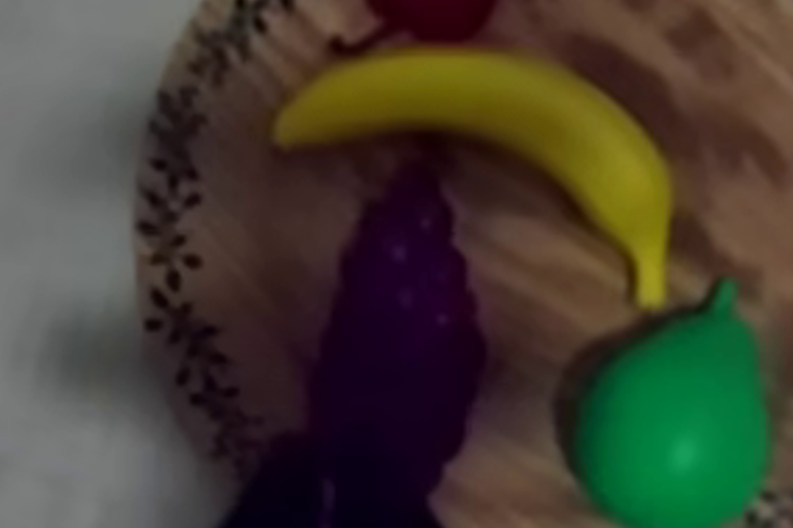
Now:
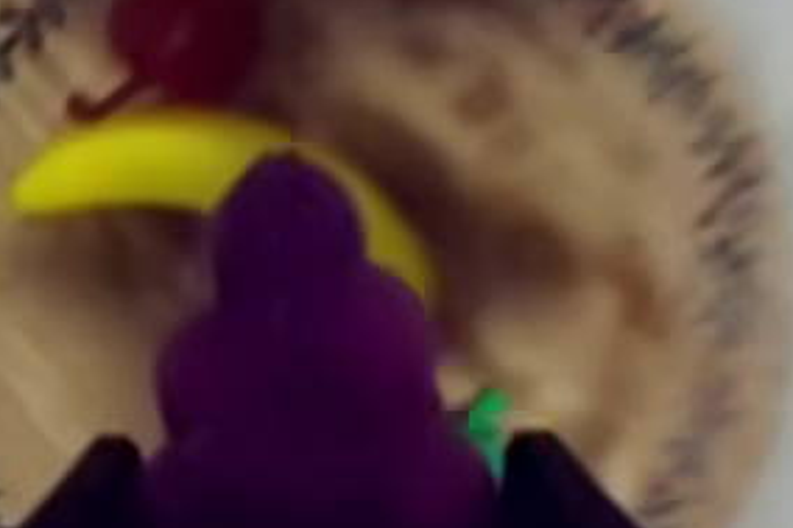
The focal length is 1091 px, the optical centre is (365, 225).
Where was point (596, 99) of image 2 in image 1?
[787, 25]
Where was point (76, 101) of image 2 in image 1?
[335, 44]
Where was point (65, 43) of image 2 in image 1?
[315, 0]
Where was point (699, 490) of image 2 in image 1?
out of view
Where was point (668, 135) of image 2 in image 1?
out of view
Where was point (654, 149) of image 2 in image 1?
out of view
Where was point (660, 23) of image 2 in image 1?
out of view
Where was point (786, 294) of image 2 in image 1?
out of view
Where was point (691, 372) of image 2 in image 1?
out of view
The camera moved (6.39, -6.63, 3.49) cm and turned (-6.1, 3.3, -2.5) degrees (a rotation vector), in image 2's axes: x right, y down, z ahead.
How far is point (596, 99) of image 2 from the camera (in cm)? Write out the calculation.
Match in image 1: (787, 25)
Lens distortion: too large to triangulate
Depth ≈ 33.3 cm
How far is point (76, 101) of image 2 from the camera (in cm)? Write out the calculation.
Match in image 1: (335, 44)
Lens distortion: too large to triangulate
Depth ≈ 34.0 cm
